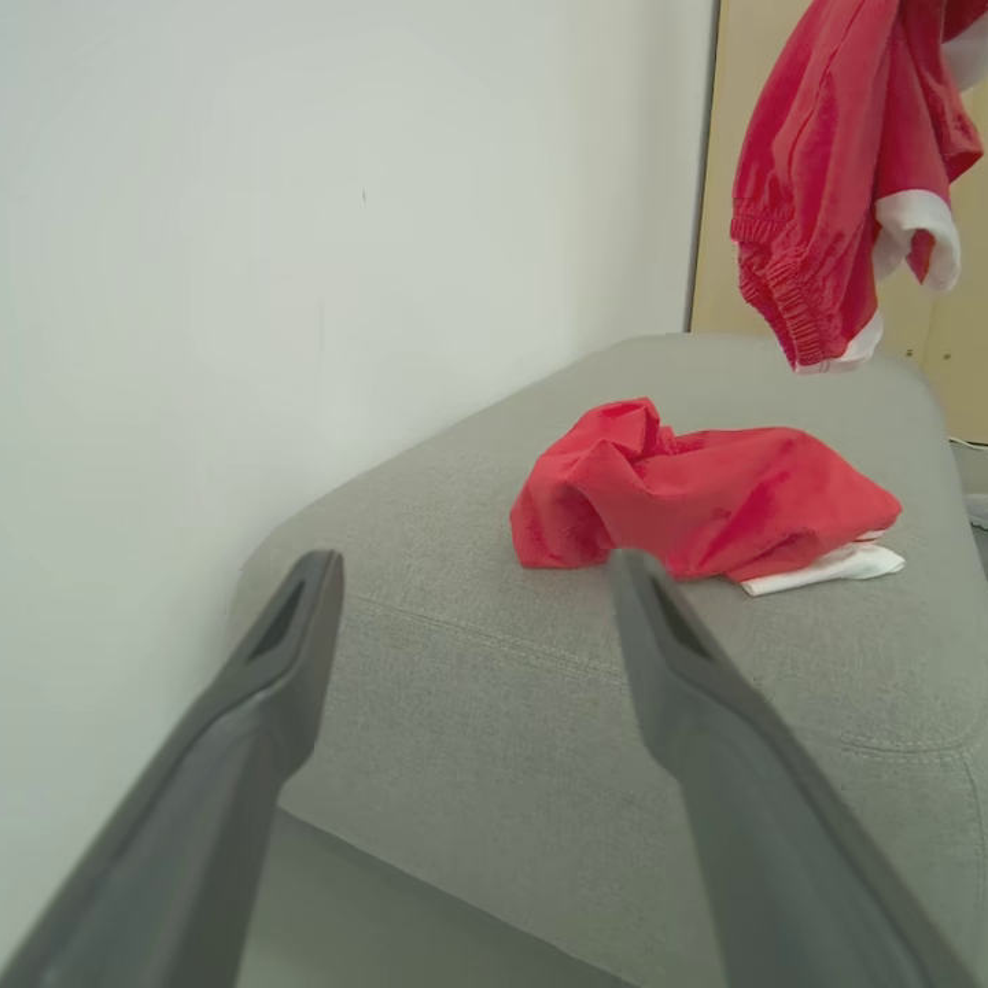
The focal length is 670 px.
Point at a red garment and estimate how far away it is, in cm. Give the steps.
Pixel: (737, 502)
Edge pixels: (528, 478), (899, 506)
Size in the image = sqrt((899 - 528)^2 + (506 - 478)^2) = 372 px
Real size ≈ 22.2 cm
Depth = focal length * real size / size in the image = 670 * 22.2 / 372 = 40.0 cm
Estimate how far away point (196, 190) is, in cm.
46.8
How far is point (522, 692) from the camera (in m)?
0.38
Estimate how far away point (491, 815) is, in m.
0.40
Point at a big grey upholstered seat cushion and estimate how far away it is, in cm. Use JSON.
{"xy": [480, 773], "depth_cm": 39.7}
